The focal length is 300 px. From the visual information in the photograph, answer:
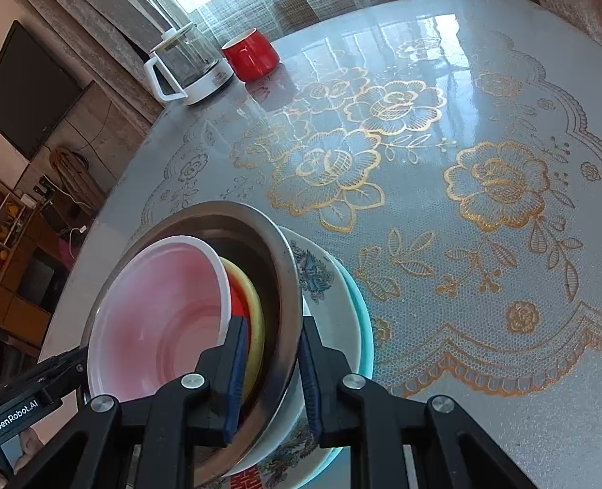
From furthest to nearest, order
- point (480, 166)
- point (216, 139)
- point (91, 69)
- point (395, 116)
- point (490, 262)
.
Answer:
1. point (91, 69)
2. point (216, 139)
3. point (395, 116)
4. point (480, 166)
5. point (490, 262)

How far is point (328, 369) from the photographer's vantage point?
0.09m

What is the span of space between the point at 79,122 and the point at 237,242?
1731 millimetres

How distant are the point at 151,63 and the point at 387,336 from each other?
0.63m

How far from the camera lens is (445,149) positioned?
0.737ft

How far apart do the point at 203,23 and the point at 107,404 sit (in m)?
1.13

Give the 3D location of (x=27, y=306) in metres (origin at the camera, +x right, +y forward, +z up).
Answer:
(-2.335, 1.718, -0.546)

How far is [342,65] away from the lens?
0.39 m

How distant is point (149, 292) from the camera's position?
0.18 m

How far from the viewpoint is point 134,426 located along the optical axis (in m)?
0.06

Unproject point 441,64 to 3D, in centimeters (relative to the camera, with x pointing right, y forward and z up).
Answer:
(18.3, 29.4, 22.3)

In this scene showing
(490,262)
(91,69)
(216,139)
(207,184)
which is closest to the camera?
(490,262)

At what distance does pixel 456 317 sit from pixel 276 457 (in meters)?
0.12

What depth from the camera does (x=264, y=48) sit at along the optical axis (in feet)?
1.50

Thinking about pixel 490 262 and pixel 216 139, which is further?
pixel 216 139

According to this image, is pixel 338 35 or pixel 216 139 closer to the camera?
pixel 216 139

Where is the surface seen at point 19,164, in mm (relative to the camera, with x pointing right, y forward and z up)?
(-2238, 1517, 659)

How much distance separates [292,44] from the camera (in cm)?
55.5

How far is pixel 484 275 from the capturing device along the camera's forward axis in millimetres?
160

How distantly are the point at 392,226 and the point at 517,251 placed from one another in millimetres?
94

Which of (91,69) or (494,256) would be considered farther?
(91,69)

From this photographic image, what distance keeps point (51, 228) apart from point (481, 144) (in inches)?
115.82

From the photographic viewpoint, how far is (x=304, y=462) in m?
0.11
